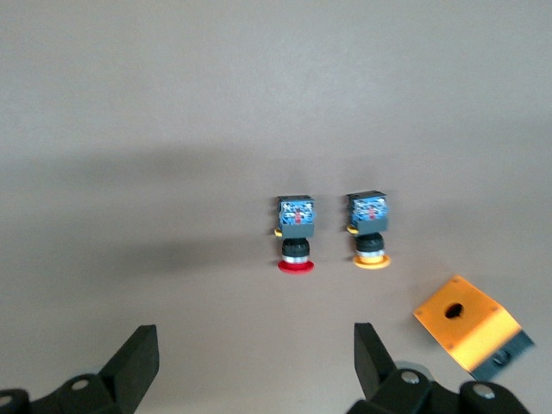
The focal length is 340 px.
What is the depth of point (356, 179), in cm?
35.3
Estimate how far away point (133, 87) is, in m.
0.308
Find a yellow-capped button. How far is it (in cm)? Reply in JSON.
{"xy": [368, 228], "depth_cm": 33.8}
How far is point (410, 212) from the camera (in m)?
0.369
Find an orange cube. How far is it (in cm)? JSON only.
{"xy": [466, 323], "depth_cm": 34.3}
